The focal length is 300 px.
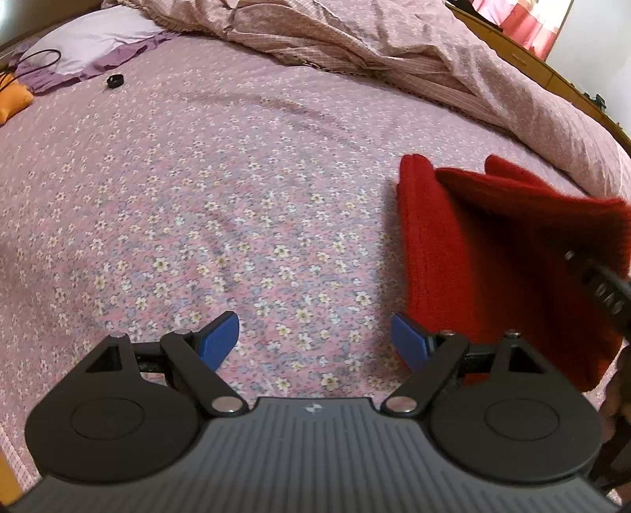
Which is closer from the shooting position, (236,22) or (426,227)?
(426,227)

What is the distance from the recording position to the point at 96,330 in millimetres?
152

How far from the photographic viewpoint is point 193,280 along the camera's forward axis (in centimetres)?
19.2

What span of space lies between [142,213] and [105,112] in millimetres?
212

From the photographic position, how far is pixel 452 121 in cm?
49.9

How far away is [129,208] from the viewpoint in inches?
8.37

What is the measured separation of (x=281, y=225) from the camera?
241 millimetres

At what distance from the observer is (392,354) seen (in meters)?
0.194

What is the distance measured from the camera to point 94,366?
0.218 ft

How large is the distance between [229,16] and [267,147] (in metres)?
0.499

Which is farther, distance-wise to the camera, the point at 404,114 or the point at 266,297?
the point at 404,114

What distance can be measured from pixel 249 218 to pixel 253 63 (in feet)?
1.302

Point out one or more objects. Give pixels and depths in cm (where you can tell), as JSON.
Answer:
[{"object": "lilac pillow", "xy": [91, 40]}, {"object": "rumpled pink quilt", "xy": [394, 43], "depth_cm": 45.9}, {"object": "floral bedsheet", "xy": [237, 190], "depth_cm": 25.3}, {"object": "red knitted garment", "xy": [469, 253], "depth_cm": 22.5}]

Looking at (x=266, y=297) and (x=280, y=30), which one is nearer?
(x=266, y=297)

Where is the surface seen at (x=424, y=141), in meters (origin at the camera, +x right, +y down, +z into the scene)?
(0.168, -0.163, 0.413)

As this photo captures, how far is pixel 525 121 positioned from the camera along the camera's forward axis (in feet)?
1.645

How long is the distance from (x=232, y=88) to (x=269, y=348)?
1.216ft

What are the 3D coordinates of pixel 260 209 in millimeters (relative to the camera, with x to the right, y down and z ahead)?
(-46, -32, 245)
